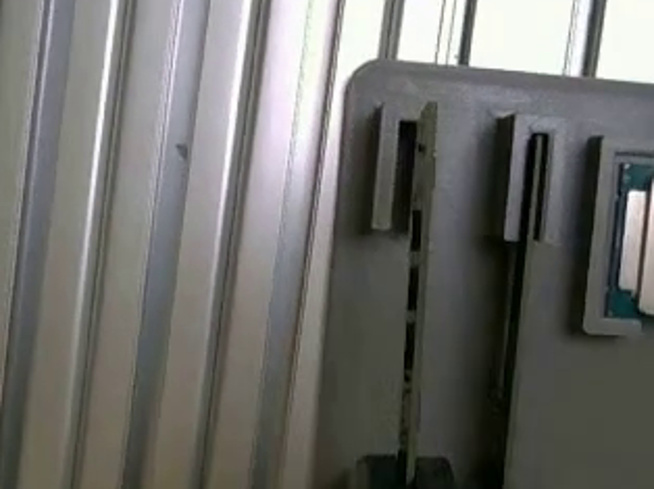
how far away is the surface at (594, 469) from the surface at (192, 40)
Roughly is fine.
Approx. 18 cm
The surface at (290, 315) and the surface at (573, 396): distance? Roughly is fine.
Approx. 9 cm
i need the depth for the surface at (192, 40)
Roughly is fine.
Approx. 25 cm
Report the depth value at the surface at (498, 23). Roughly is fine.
Approx. 25 cm
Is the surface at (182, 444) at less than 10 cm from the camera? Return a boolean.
False
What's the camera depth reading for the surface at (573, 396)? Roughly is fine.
Approx. 24 cm
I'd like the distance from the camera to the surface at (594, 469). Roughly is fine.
Approx. 25 cm
